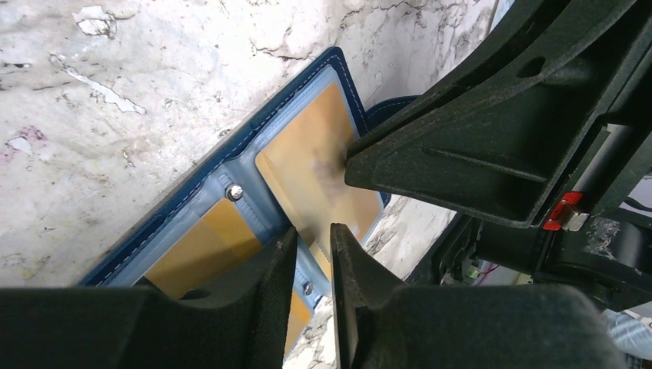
> find the forward offset of the gold credit card at x=300, y=161 from the fingertips along the gripper's axis
(in inches) Use a full sentence.
Moving straight along its axis, the tool tip reaches the level of the gold credit card at x=300, y=161 after 0.6in.
> How far does the gold credit card at x=300, y=161 sit to either side of the jaws, in inches? Use a full sentence.
Measured sideways from the fingers, the position of the gold credit card at x=300, y=161 is 0.2in left.
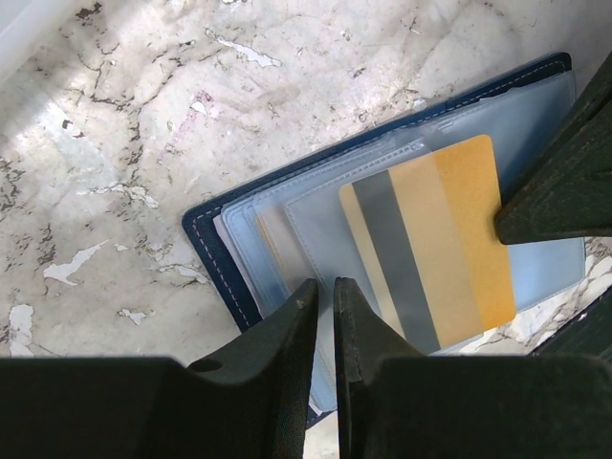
> find the forward offset of the thin credit card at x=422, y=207 from the fingertips along the gripper's axis
(in inches) Use a full sentence.
Moving straight along its axis, the tool tip reaches the level of the thin credit card after 0.7in.
> How far does the thin credit card sit to either side of the jaws, in inches? Use a full sentence.
Measured sideways from the fingers, the position of the thin credit card is 1.3in right.
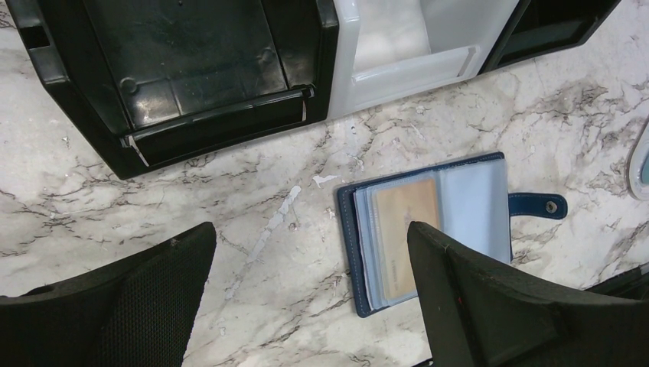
> find the forward offset of the gold credit card from the fingertips along the gripper's axis
(in inches) Use a full sentence.
Moving straight along its axis, the tool tip reaches the level of the gold credit card after 2.8in.
> How far does the gold credit card sit to either side of the jaws, in inches? Use a full sentence.
Measured sideways from the fingers, the position of the gold credit card is 2.7in right.
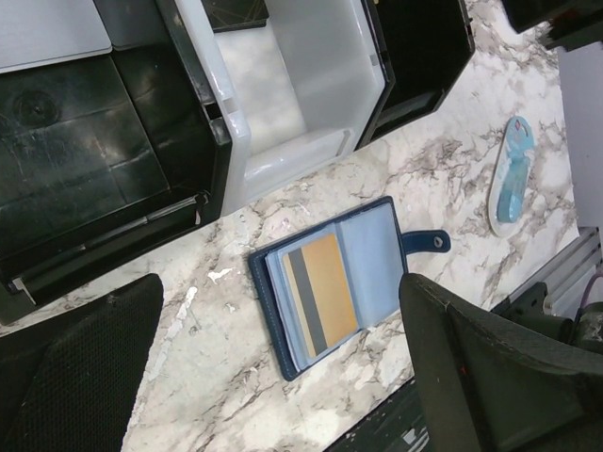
> find the forward offset of the thin credit card at x=312, y=263 from the fingertips along the gripper's axis
(in inches) Use a full sentence.
Moving straight along its axis, the tool tip reaches the level of the thin credit card at x=312, y=263 after 4.0in.
> How far does the thin credit card at x=312, y=263 sit to either side of the jaws, in inches? Use a full sentence.
Measured sideways from the fingers, the position of the thin credit card at x=312, y=263 is 0.7in right.
